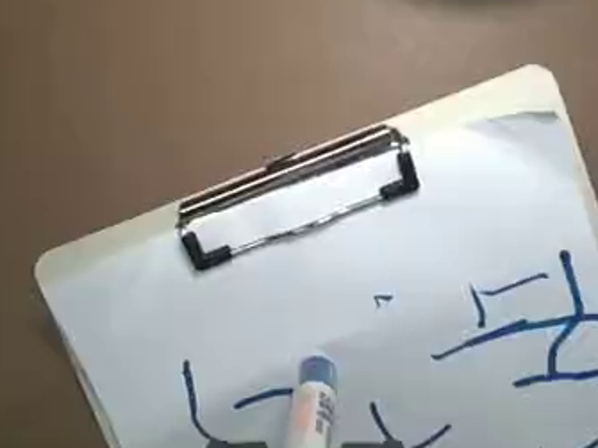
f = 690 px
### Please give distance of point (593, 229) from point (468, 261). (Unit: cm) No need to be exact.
5 centimetres

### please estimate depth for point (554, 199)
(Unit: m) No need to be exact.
0.27 metres

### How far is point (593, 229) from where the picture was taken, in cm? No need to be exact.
27 centimetres

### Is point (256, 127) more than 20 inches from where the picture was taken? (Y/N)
N

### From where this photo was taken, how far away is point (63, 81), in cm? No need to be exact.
28 centimetres

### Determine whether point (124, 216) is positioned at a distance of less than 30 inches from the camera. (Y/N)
Y

